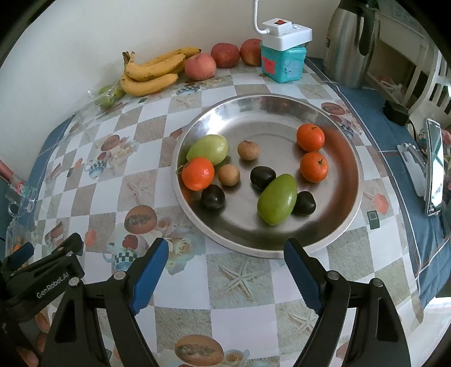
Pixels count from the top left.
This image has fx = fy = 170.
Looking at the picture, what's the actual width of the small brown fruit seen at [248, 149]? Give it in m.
0.028 meters
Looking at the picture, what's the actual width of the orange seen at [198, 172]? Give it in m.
0.036 meters
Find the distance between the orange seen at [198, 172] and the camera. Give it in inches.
6.9 inches
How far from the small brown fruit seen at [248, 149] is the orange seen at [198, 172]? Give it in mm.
71 millimeters
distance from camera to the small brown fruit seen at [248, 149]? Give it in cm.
20.5 centimeters
